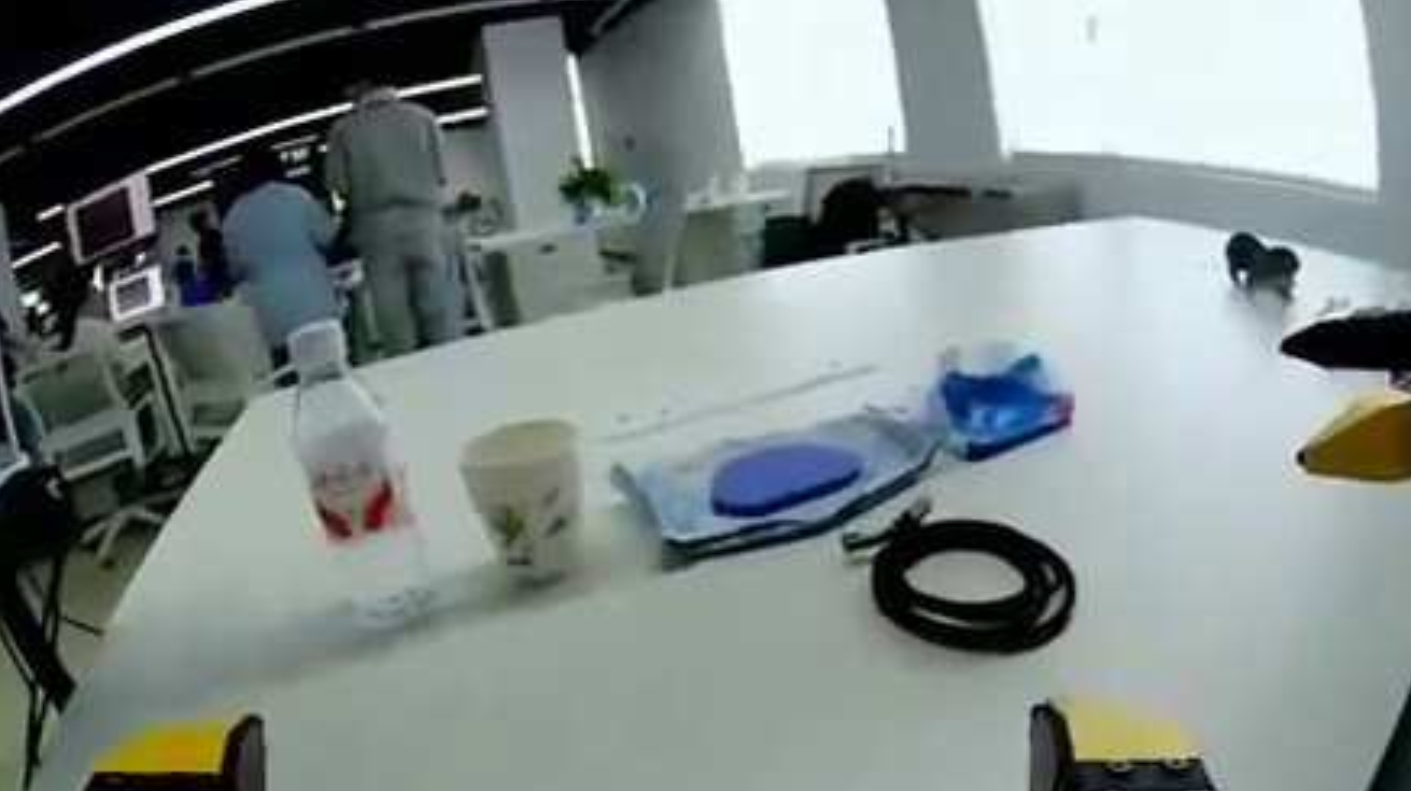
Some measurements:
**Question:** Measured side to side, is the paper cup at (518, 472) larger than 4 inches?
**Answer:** No.

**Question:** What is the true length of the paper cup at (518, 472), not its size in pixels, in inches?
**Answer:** ~3.7 inches.

